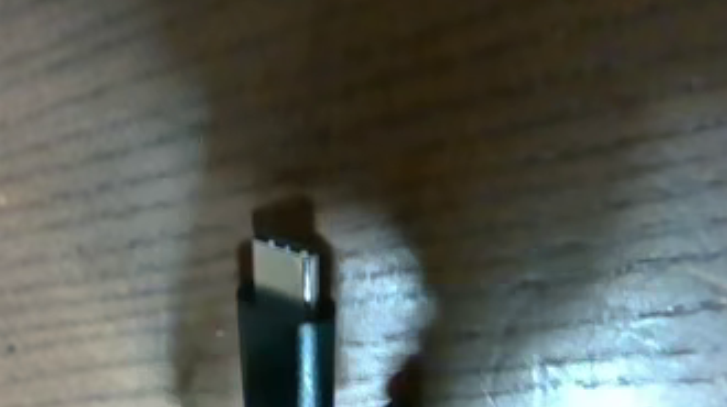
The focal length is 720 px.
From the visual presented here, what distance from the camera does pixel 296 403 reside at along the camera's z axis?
82mm

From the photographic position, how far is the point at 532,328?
8.1cm

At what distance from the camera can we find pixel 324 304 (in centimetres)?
8.1

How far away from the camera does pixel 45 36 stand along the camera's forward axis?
68mm

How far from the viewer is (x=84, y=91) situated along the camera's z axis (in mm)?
71

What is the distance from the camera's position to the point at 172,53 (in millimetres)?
68

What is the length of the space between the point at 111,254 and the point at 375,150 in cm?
3.5

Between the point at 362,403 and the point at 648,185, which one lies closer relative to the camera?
the point at 648,185

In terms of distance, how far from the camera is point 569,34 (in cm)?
6.4

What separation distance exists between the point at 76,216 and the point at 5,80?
0.058 feet

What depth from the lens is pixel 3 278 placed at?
88mm

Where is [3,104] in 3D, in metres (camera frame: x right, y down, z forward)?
(-0.039, -0.011, 0.073)

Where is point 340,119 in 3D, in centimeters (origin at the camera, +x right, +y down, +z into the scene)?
(-0.2, -0.8, 7.0)

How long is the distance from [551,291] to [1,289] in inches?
2.68

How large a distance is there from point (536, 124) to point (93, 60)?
0.04m

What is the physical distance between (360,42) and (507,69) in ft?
0.04

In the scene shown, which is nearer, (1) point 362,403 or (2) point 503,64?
(2) point 503,64

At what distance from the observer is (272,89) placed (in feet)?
0.23

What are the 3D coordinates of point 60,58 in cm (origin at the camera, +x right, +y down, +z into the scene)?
(-3.1, -1.5, 6.9)

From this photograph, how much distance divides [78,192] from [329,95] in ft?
0.10
